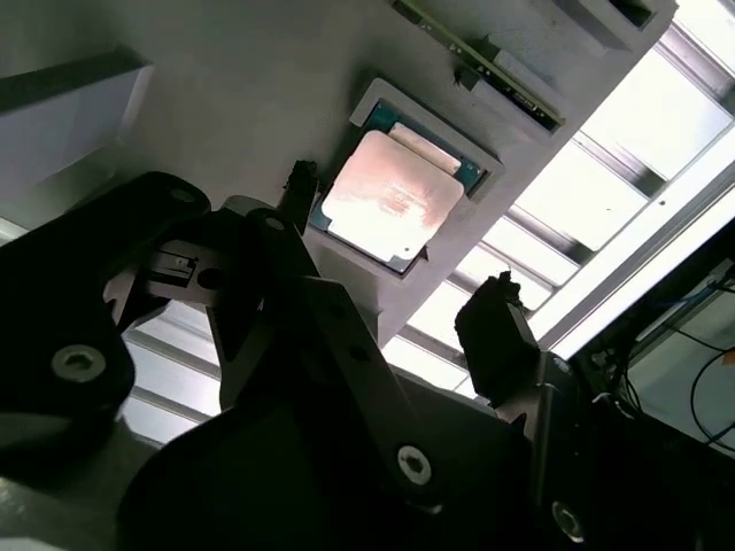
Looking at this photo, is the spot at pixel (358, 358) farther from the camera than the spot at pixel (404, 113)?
no

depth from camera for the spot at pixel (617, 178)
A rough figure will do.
about 19 cm

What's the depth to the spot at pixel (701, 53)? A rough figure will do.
about 16 cm

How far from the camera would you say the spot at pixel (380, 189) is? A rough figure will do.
about 17 cm

